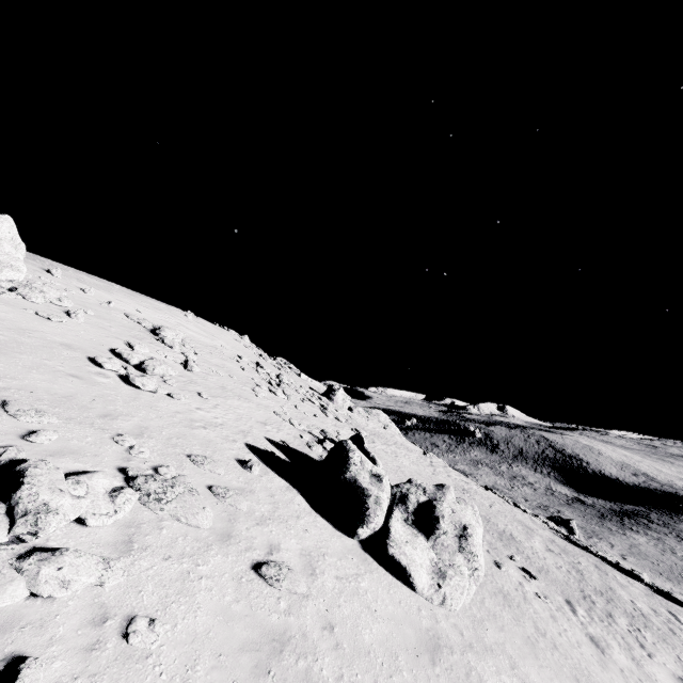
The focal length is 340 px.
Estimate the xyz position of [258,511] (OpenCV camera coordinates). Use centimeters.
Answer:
(-230, 474, 952)

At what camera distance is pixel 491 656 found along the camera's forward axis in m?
8.52

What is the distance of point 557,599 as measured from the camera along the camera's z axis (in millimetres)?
14188

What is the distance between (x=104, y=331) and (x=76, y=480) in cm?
1177

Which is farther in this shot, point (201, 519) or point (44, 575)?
point (201, 519)

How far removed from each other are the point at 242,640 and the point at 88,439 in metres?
6.17

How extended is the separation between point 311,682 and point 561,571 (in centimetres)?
1752

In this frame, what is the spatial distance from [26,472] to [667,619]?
2579 cm

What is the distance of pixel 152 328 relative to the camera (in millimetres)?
21062

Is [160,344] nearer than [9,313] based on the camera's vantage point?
No

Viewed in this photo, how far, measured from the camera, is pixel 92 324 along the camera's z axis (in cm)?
1628

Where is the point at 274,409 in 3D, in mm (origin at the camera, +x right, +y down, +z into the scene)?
(-3983, 4046, 20391)

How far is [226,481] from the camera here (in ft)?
33.1

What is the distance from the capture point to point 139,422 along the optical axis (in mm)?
10742

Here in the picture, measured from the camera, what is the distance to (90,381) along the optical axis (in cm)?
1145

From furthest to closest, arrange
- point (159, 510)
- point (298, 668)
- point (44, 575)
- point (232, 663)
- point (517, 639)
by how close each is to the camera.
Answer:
point (517, 639) > point (159, 510) > point (298, 668) > point (232, 663) > point (44, 575)

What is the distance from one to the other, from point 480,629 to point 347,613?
4.62 m

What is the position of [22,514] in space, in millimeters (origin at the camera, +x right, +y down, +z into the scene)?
(-5196, 2829, 5570)

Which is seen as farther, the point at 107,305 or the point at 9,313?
the point at 107,305

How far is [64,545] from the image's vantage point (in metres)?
5.80

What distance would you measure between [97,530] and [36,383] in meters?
5.85

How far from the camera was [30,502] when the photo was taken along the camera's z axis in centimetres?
576

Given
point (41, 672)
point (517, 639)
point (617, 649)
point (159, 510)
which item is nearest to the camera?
point (41, 672)
